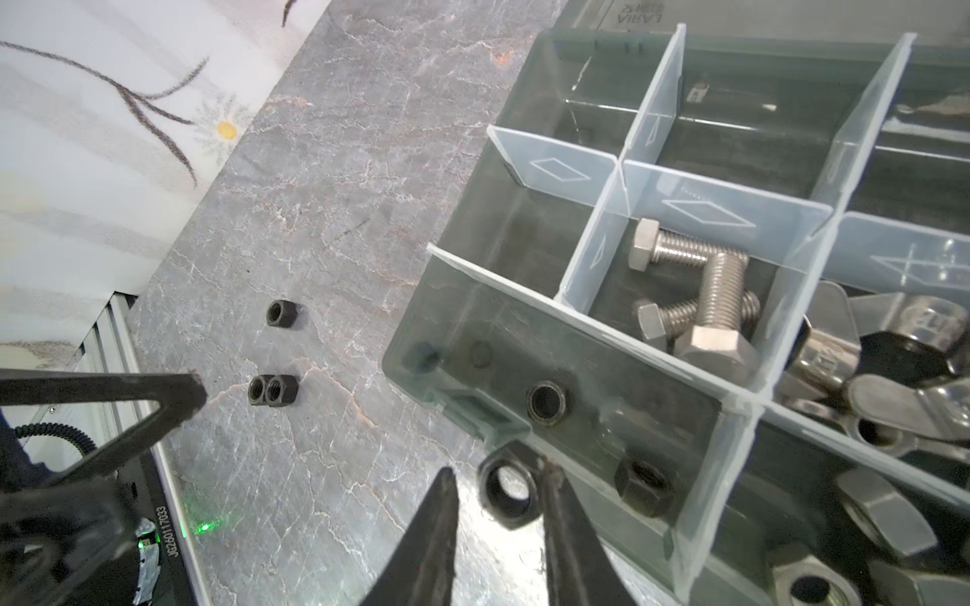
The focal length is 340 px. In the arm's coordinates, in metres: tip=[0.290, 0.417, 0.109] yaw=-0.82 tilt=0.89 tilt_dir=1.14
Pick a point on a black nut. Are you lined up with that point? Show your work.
Black nut: pixel (641, 483)
Where the gripper would land if lowered straight down: (571, 454)
Gap right in the image ≈ 0.033 m
Gap up in the image ≈ -0.007 m
Image right, in the arm's axes = (cos(yaw), sin(yaw)) = (cos(-0.82), sin(-0.82)) = (0.682, -0.731)
Image up, in the arm's axes = (-sin(yaw), cos(yaw)) = (0.731, 0.682)
Move = gap right · image right + gap up · image up = 0.033 · (0.682, -0.731) + (-0.007) · (0.731, 0.682) = (0.017, -0.029) m
Target = tip + move = (0.290, 0.417) + (0.017, -0.029) = (0.307, 0.388) m
Distance to move = √(0.017² + (-0.029)²) = 0.034 m
Lined up (within 0.02 m)? 0.034 ≥ 0.02, so no
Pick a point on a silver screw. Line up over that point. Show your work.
Silver screw: pixel (658, 245)
Where the gripper would land if lowered straight down: (571, 454)
Gap right in the image ≈ 0.053 m
Gap up in the image ≈ 0.089 m
Image right, in the arm's axes = (cos(yaw), sin(yaw)) = (cos(-0.82), sin(-0.82)) = (0.682, -0.731)
Image up, in the arm's axes = (-sin(yaw), cos(yaw)) = (0.731, 0.682)
Move = gap right · image right + gap up · image up = 0.053 · (0.682, -0.731) + 0.089 · (0.731, 0.682) = (0.101, 0.022) m
Target = tip + move = (0.290, 0.417) + (0.101, 0.022) = (0.391, 0.439) m
Distance to move = √(0.101² + 0.022²) = 0.103 m
Lined up to begin with (within 0.02 m)? 0.103 ≥ 0.02, so no
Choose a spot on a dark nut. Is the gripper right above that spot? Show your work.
Dark nut: pixel (281, 386)
Where the gripper would land if lowered straight down: (571, 454)
Gap right in the image ≈ -0.214 m
Gap up in the image ≈ 0.039 m
Image right, in the arm's axes = (cos(yaw), sin(yaw)) = (cos(-0.82), sin(-0.82)) = (0.682, -0.731)
Image up, in the arm's axes = (-sin(yaw), cos(yaw)) = (0.731, 0.682)
Move = gap right · image right + gap up · image up = -0.214 · (0.682, -0.731) + 0.039 · (0.731, 0.682) = (-0.117, 0.183) m
Target = tip + move = (0.290, 0.417) + (-0.117, 0.183) = (0.173, 0.600) m
Distance to move = √((-0.117)² + 0.183²) = 0.217 m
Lined up (within 0.02 m)? 0.217 ≥ 0.02, so no
